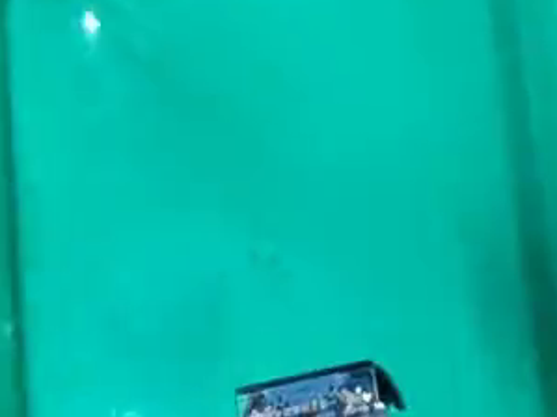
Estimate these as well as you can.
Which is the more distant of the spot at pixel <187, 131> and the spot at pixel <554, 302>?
The spot at pixel <187, 131>
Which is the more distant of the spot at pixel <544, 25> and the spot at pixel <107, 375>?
The spot at pixel <107, 375>
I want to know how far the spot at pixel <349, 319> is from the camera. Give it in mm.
269 mm
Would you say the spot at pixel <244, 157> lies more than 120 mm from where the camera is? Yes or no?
Yes
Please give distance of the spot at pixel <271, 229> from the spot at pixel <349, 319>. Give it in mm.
46 mm
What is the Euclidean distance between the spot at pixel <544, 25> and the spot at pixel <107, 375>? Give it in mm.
213 mm
